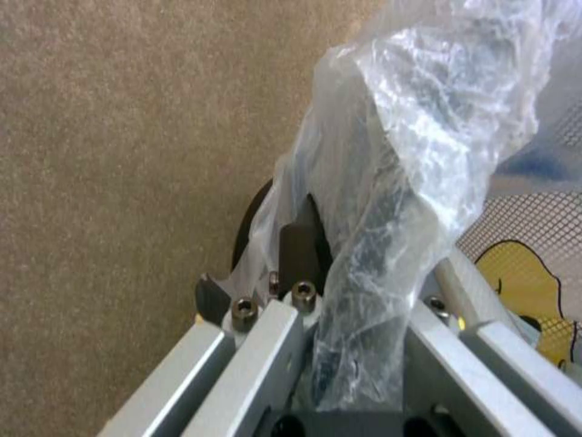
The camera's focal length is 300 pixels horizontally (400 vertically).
Q1. How far back from the lens is the point at (186, 213)? Answer in centimetres. A rough figure will do. Number only.
A1. 37

Q2. Give an estimate of the distance between the point at (35, 149) and the point at (225, 141). Answer in centimetres. A rough figure will do. Number only.
A2. 21

Q3. Check: the point at (225, 141) nearer than 87cm to camera?
A3. yes

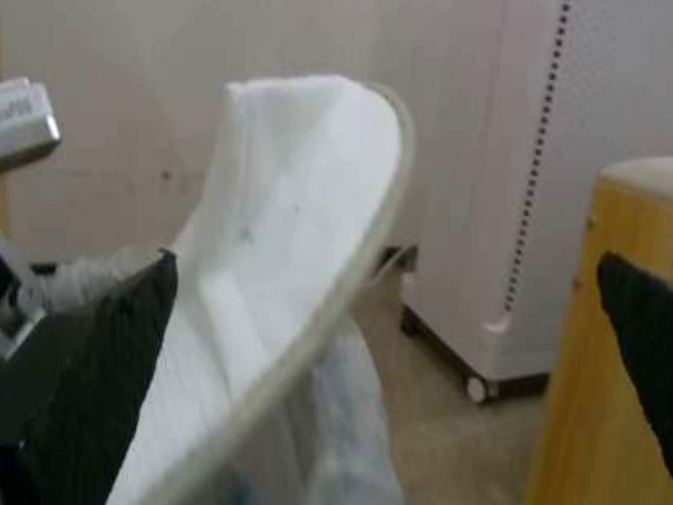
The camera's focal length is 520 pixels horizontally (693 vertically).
Q4. How far back from the lens is the point at (427, 53)? Answer in centimetres. A rough figure will do. Number only.
A4. 140

Q5. Give an estimate of the distance between the point at (487, 100) and the point at (348, 39). Answer in centimetres. A rough figure will do. Number only.
A5. 46

Q6. Check: the point at (214, 43) nearer than 71cm to camera?
A6. no

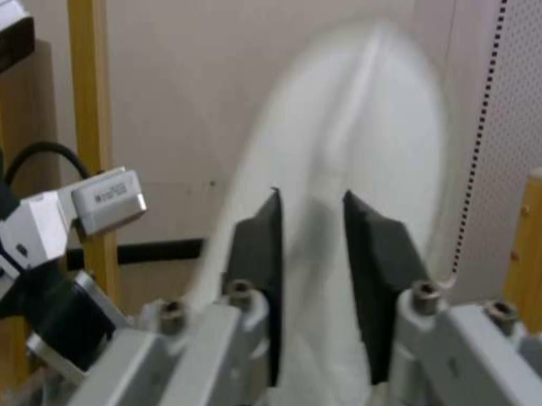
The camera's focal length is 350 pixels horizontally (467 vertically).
Q7. How far back from the lens is the point at (330, 18)? Answer in centimetres. A rough figure will do. Number only.
A7. 120

Q8. Give an estimate of the distance between the point at (330, 18) and the point at (224, 11). Answer in centimetres. A rough figure will do. Number only.
A8. 37

Q9. Check: the point at (224, 11) nearer than 200cm to camera?
A9. yes

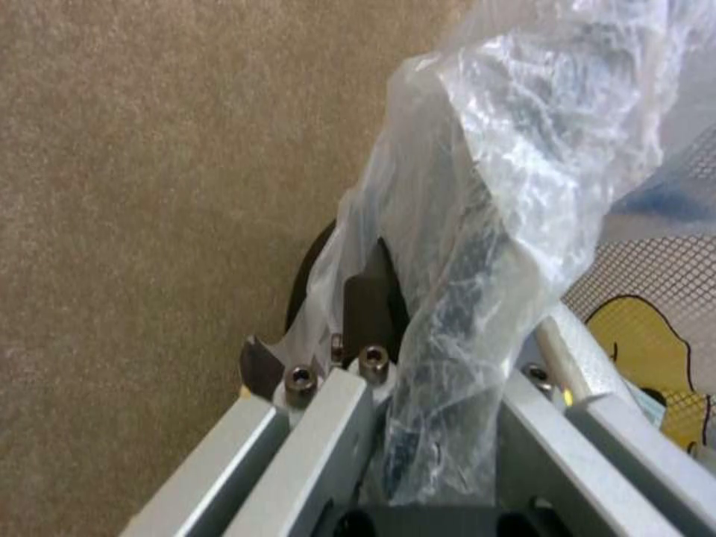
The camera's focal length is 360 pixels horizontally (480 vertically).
Q10. How far back from the lens is the point at (321, 115)? Answer in centimetres. A rough figure will do. Number only.
A10. 43

Q11. Give an estimate of the distance between the point at (298, 24) and the point at (86, 392). Answer in centimetres. A rough figure will do. Number only.
A11. 36

Q12. Check: the point at (48, 420) nearer than 10cm to camera?
A12. no

